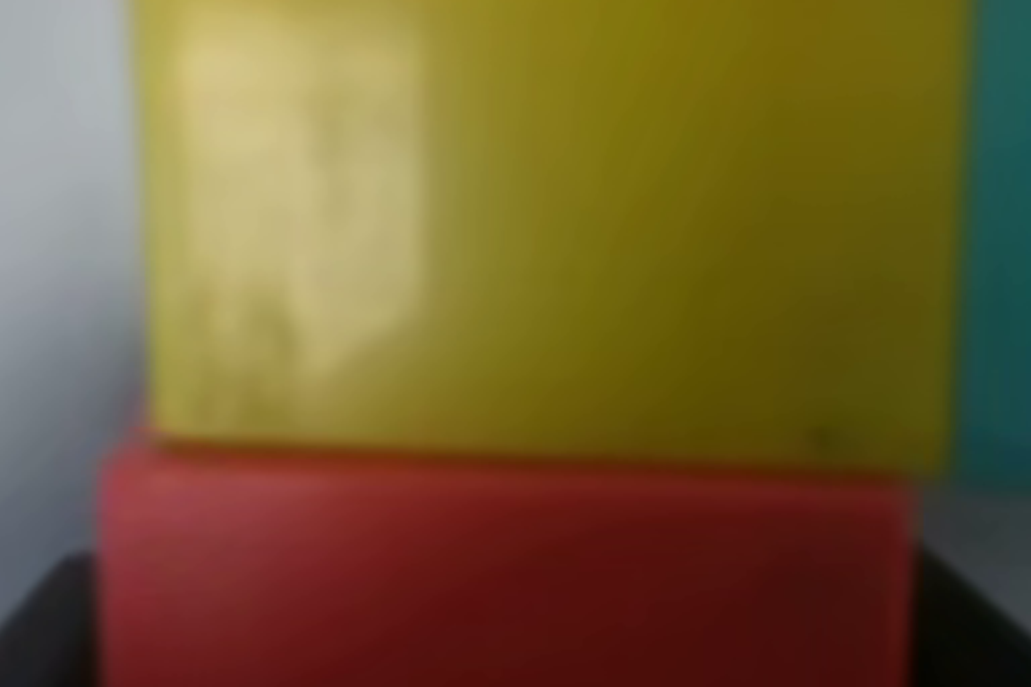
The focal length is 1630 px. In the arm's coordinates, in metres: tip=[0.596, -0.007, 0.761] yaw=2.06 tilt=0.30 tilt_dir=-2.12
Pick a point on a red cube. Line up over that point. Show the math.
Red cube: at (503, 656)
Where the gripper would land: (447, 621)
Error right in the picture ~ 0.006 m
Error up in the picture ~ 0.008 m, after correcting for the viewing angle (in raw pixels, the point is below the landing spot)
Picture right, in the arm's axes = (cos(yaw), sin(yaw)) = (cos(2.06), sin(2.06)) = (-0.470, 0.883)
Picture up, in the arm's axes = (-sin(yaw), cos(yaw)) = (-0.883, -0.470)
Move = error right * picture right + error up * picture up = 0.006 * (-0.470, 0.883) + 0.008 * (-0.883, -0.470) = (-0.010, 0.002) m
Goal = tip + move = (0.596, -0.007) + (-0.010, 0.002) = (0.586, -0.005) m
Distance to move = sqrt((-0.010)**2 + 0.002**2) = 0.010 m
Lined up before moving (within 0.02 m)? 0.010 < 0.02, so yes
